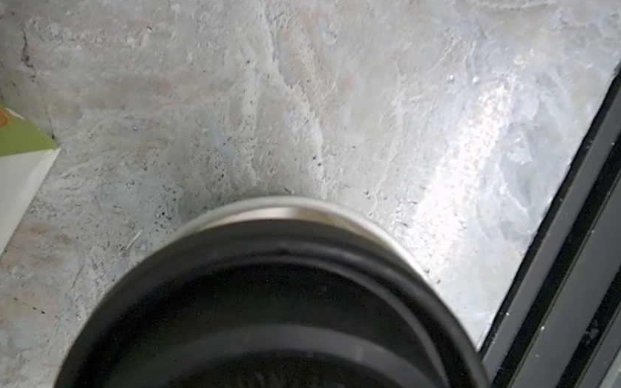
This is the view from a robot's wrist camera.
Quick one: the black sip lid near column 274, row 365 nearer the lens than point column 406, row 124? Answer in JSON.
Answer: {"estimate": true}
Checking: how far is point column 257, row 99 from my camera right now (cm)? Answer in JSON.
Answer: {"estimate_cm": 22.5}
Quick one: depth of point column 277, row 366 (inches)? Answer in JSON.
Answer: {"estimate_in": 2.9}
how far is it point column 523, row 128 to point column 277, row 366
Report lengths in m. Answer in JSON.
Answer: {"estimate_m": 0.195}
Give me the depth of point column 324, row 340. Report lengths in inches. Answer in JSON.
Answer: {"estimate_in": 2.9}
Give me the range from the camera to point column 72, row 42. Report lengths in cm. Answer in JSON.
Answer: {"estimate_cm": 21.6}
